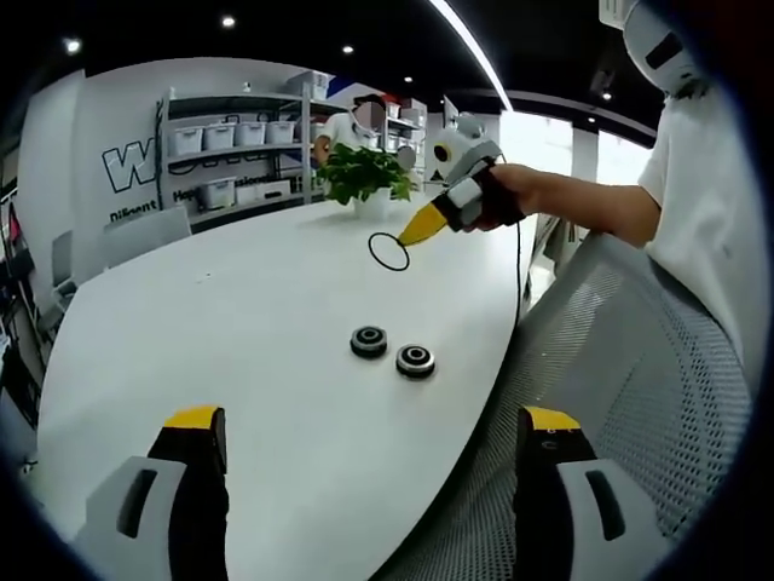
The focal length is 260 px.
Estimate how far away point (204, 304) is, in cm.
38.7
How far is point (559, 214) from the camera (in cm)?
25.8
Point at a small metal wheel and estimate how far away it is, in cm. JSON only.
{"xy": [369, 339], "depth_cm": 28.9}
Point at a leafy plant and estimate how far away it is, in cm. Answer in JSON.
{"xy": [356, 172], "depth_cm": 84.0}
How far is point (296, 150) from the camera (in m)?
2.527
